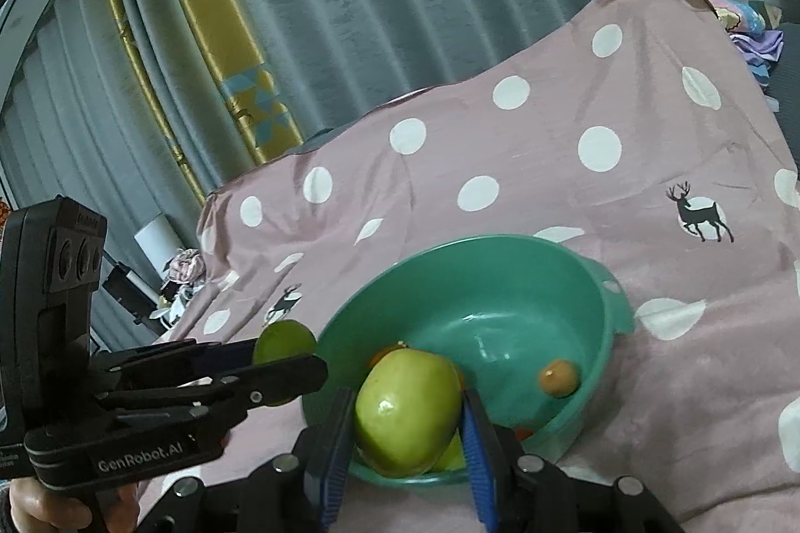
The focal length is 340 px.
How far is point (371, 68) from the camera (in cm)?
80.7
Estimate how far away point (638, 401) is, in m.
0.186
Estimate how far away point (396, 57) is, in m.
0.769
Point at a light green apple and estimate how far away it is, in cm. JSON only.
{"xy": [410, 397], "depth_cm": 9.9}
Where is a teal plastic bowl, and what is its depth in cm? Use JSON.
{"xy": [499, 304], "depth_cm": 28.8}
